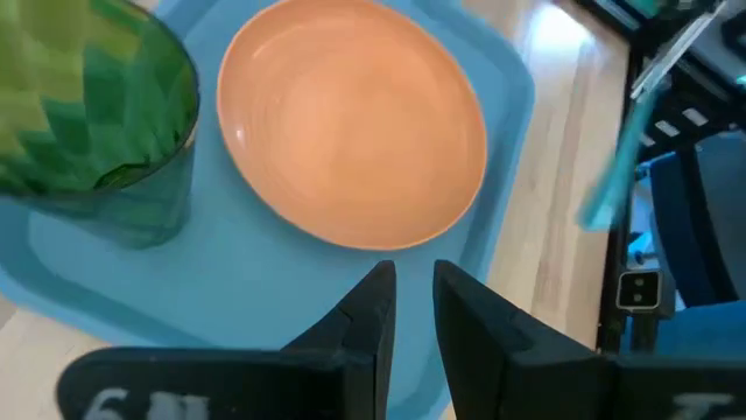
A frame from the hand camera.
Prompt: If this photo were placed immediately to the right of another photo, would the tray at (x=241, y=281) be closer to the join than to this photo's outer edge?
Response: yes

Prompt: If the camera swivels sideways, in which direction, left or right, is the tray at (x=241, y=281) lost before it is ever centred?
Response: right

